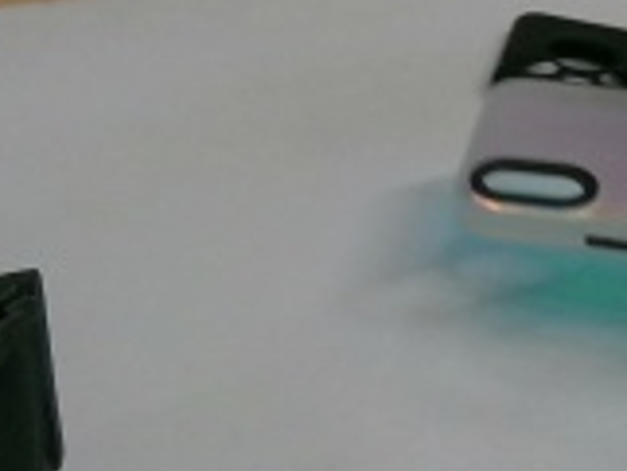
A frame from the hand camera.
<question>Compute the depth of point (177, 181) in camera coordinates. Measure in cm. Tell me briefly.</question>
<answer>Approximately 29 cm.</answer>
<question>Which is farther out, point (161, 184) or point (535, 449)? Tell me briefly.</question>
<answer>Point (161, 184) is deeper.</answer>
<question>What is the distance between the camera and point (239, 110) in cm? Tell me briefly.</question>
<answer>Its depth is about 33 cm.</answer>
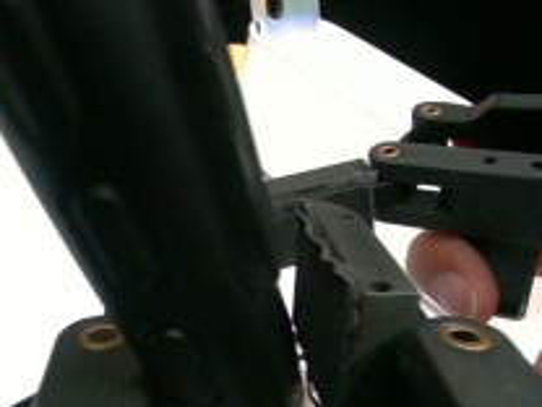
<question>Compute the depth of the case near (128, 178) in camera coordinates. Measure in cm. Tell me briefly.</question>
<answer>Approximately 5 cm.</answer>
<question>Which is farther out, point (319, 40) or point (79, 340)? Tell me briefly.</question>
<answer>Point (319, 40) is deeper.</answer>
<question>What is the distance between the camera and point (426, 353) in cm? Tell me briefly.</question>
<answer>Its depth is about 7 cm.</answer>
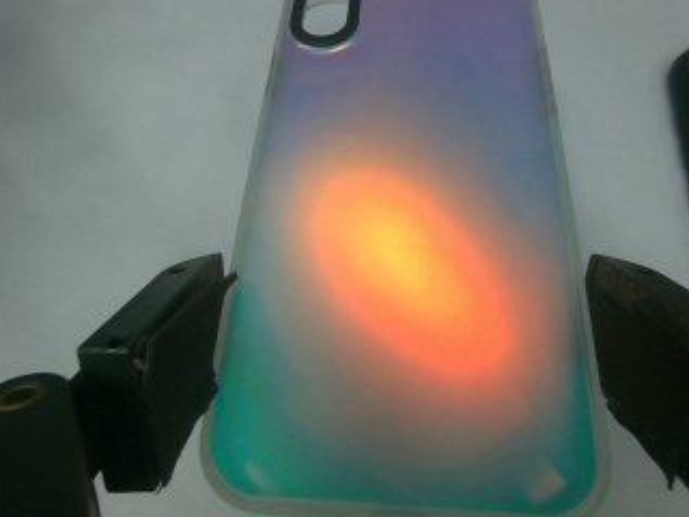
<question>Compute the depth of point (571, 117) in camera coordinates. Measure in cm. Tell me briefly.</question>
<answer>Approximately 17 cm.</answer>
<question>What is the distance between the camera and point (556, 345) in cm? Tell me briefly.</question>
<answer>Its depth is about 8 cm.</answer>
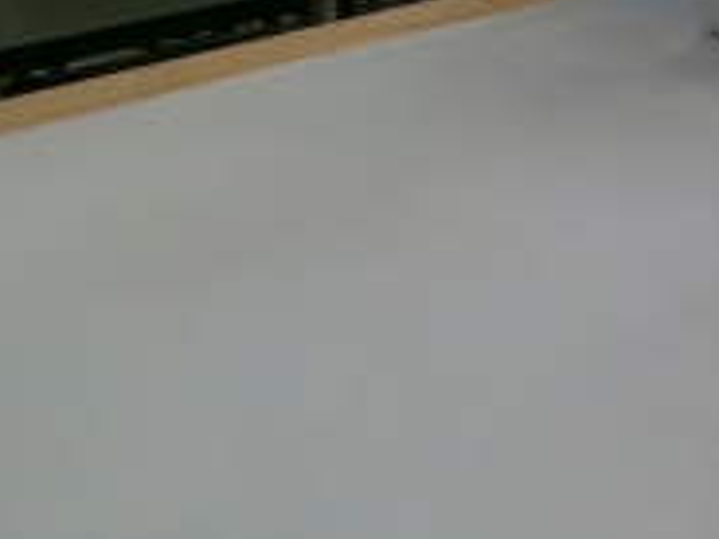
<question>Compute the depth of point (228, 197) in camera coordinates. Measure in cm. Tell me briefly.</question>
<answer>Approximately 34 cm.</answer>
<question>What is the distance between the camera and point (498, 52) in cm? Tell me briefly.</question>
<answer>Its depth is about 47 cm.</answer>
